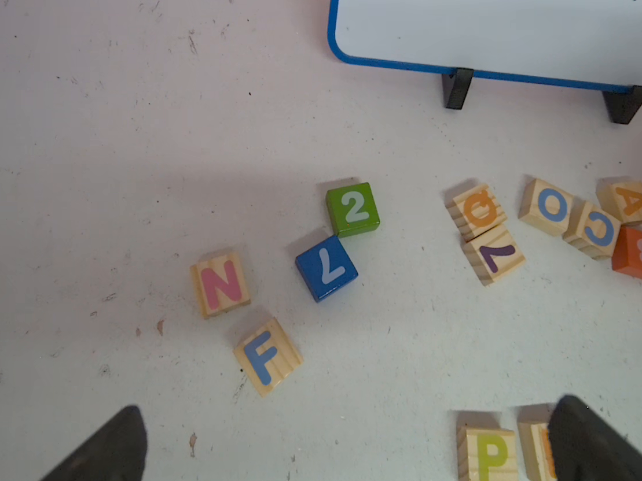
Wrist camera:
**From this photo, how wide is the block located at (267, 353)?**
Close to 2.9 cm.

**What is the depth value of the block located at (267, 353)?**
22.0 cm from the camera.

